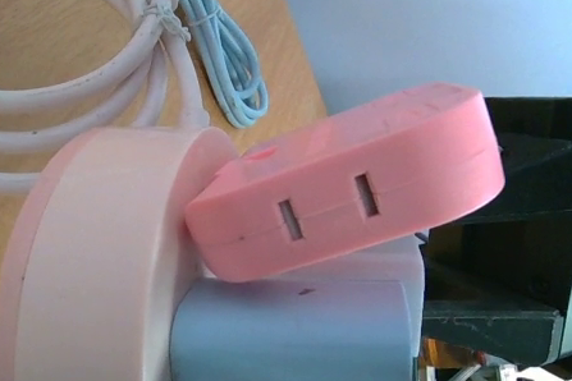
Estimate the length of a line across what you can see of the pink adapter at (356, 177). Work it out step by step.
Real size ≈ 5.3 cm
Opposite edges: (190, 229), (494, 135)
Apparent size = √((494 − 190)² + (229 − 135)²) = 318 px
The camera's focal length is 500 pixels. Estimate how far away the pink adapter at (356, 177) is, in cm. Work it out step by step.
Depth = focal length × real size ÷ apparent size = 500 × 5.3 ÷ 318 = 8.3 cm
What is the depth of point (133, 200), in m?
0.09
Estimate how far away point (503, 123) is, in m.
0.18
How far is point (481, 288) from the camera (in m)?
0.18
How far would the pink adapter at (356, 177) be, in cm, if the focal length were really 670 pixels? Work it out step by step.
Depth = focal length × real size ÷ apparent size = 670 × 5.3 ÷ 318 = 11.2 cm
